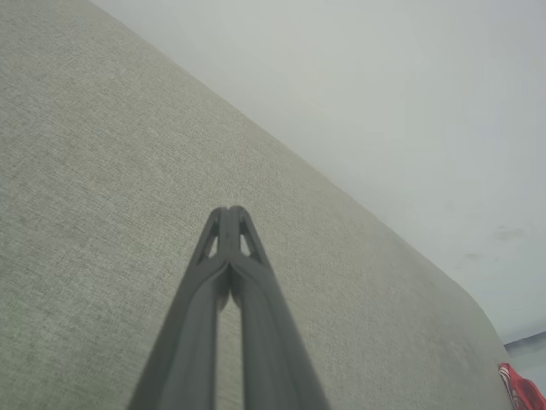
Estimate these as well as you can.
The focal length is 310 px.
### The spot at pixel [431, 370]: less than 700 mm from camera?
yes

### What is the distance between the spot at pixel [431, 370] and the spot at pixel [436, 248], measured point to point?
580 mm

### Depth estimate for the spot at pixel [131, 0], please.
510 mm

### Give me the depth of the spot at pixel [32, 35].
241 mm

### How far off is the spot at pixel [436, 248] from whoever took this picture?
863 mm

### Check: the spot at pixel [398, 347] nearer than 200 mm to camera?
no

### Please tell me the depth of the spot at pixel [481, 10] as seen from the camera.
510 mm

